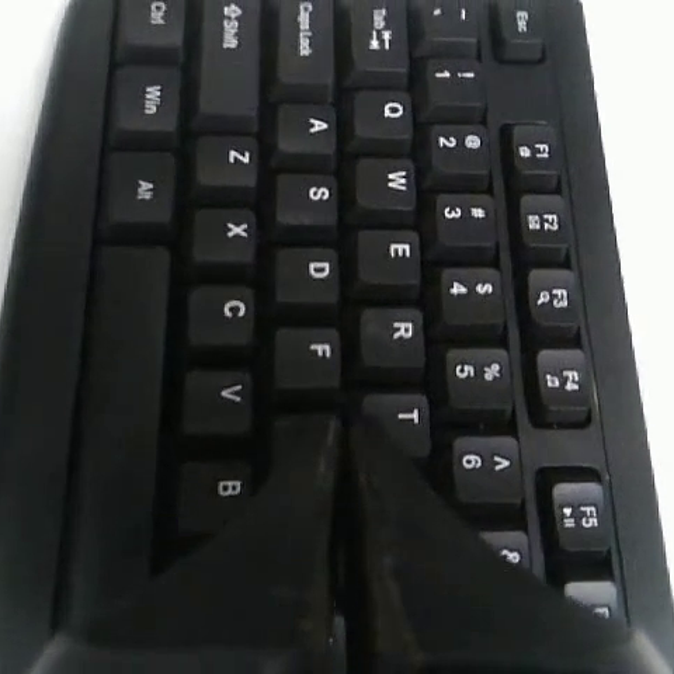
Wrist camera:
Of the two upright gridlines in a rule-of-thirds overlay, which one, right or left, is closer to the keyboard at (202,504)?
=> Left.
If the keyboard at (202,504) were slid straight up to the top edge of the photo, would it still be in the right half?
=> No.
